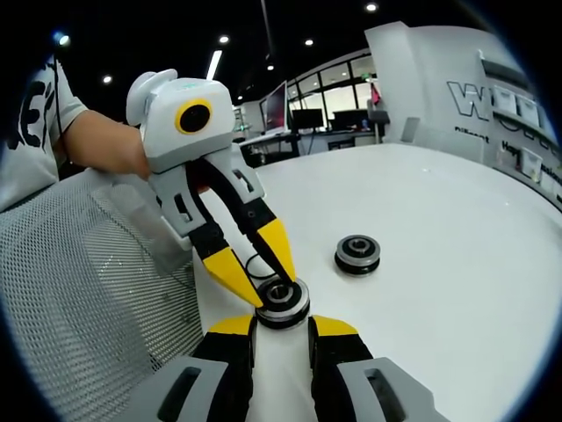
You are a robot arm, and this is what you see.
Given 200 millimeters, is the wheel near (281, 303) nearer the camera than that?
yes
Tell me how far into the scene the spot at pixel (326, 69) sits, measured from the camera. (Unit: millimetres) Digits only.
3012
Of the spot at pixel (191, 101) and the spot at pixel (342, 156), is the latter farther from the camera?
yes
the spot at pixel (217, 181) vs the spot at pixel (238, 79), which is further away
spot at pixel (238, 79)
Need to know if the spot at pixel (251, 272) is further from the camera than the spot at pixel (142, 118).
yes
